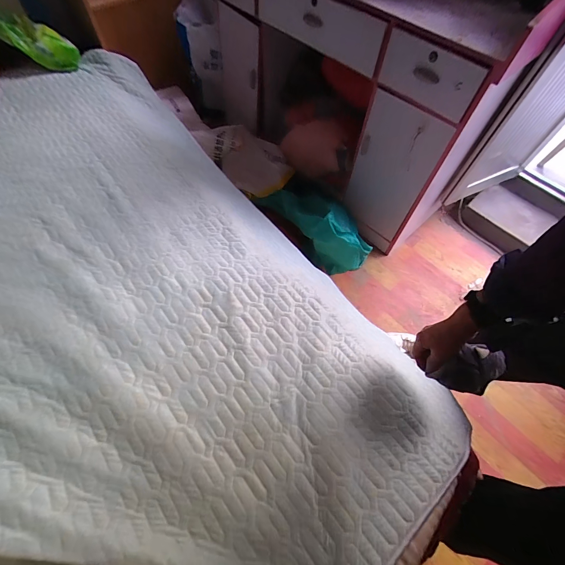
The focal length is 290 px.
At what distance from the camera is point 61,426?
22.25 inches

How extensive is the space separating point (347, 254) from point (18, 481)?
0.973m

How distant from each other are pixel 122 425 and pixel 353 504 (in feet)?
1.493

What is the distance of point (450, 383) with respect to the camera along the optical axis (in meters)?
0.548

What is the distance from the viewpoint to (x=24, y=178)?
87.5 cm

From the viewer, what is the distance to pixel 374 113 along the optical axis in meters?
0.954

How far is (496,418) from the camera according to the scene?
3.529ft

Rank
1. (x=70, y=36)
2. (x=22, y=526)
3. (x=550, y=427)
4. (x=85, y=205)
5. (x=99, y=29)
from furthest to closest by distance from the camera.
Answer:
(x=70, y=36)
(x=99, y=29)
(x=550, y=427)
(x=85, y=205)
(x=22, y=526)

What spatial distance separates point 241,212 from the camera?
959mm

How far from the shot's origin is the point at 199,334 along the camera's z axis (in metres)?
0.670

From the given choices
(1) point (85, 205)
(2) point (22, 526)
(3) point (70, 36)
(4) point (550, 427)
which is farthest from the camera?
(3) point (70, 36)

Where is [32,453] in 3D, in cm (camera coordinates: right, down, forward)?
(-46.2, 31.5, 54.1)

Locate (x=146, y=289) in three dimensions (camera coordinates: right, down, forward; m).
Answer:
(-0.334, 0.017, 0.722)

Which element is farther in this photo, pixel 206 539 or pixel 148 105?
pixel 148 105

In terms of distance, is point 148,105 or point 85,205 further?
point 148,105

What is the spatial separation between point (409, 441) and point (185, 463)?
43.6 centimetres

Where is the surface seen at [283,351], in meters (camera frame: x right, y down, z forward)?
(0.002, 0.156, 0.666)

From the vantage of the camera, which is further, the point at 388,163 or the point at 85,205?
the point at 388,163

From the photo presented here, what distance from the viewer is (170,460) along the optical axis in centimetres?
53.8

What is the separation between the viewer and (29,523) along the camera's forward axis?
0.473 m

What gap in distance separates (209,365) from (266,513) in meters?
0.288

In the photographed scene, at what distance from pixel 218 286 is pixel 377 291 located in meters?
0.774

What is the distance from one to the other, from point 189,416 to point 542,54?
1260 millimetres
